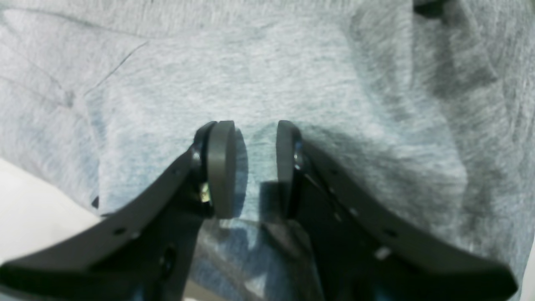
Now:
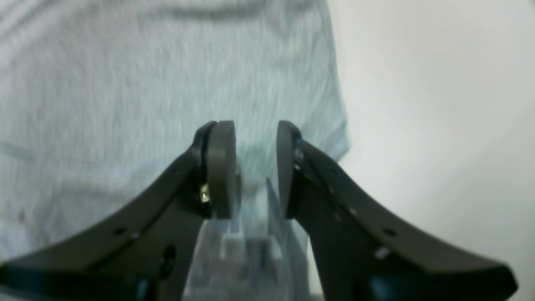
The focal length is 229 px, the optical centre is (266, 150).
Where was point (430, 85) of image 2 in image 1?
out of view
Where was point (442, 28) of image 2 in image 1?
out of view
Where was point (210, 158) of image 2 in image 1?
on the gripper
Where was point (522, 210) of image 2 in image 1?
out of view
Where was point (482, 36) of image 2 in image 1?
out of view
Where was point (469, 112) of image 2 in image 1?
out of view
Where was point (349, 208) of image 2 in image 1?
on the gripper
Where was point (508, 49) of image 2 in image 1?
out of view
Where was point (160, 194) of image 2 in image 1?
on the gripper
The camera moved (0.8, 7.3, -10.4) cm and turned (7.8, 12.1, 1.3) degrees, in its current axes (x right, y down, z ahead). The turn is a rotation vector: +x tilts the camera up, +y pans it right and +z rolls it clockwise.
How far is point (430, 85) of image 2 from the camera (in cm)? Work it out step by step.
Match in image 1: out of view, so can't triangulate
Depth by eye ≈ 20.9 cm
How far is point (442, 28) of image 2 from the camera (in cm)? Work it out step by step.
Match in image 1: out of view, so can't triangulate
Depth by eye ≈ 21.4 cm
